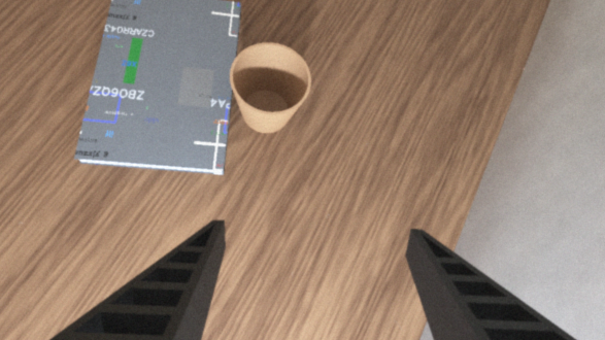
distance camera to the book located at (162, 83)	0.440 metres
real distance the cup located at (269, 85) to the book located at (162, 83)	0.127 metres
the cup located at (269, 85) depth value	0.463 metres
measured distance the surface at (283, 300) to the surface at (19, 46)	0.433 metres
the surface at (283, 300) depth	0.409 metres
